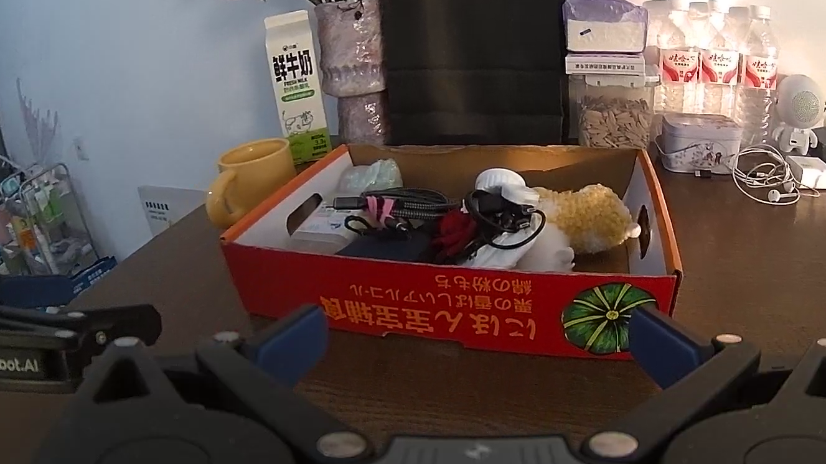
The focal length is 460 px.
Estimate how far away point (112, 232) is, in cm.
127.4
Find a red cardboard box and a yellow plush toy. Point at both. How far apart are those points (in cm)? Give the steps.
Red cardboard box: at (576, 314), depth ~ 26.9 cm
Yellow plush toy: at (594, 216), depth ~ 36.1 cm
Difference in the image plane ~ 6.5 cm
Depth difference = 36.1 - 26.9 = 9.2 cm
Straight-line distance = sqrt(difference in the image plane**2 + depth difference**2) = sqrt(6.5**2 + 9.2**2) = 11.3 cm
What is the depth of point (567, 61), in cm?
52.7
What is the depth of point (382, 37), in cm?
64.3
